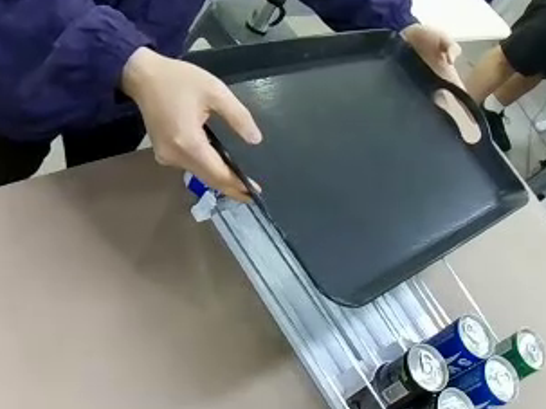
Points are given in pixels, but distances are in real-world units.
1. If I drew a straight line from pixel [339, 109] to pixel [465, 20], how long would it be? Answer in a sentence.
The direct distance between pixel [339, 109] and pixel [465, 20] works out to 95.1 cm.
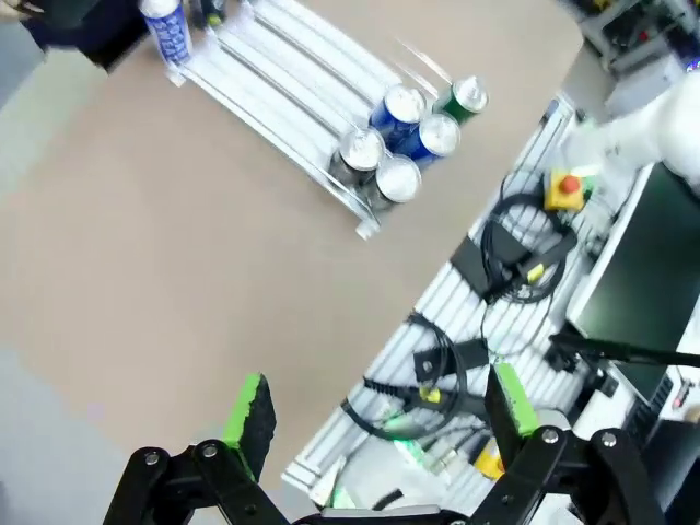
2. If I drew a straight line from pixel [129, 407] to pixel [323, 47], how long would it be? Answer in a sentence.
The direct distance between pixel [129, 407] and pixel [323, 47] works out to 60.8 cm.
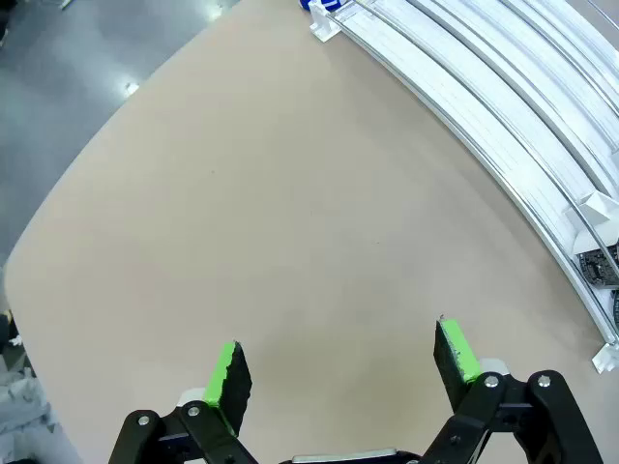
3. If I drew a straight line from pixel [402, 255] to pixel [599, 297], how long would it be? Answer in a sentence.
The direct distance between pixel [402, 255] and pixel [599, 297] works out to 16.2 cm.
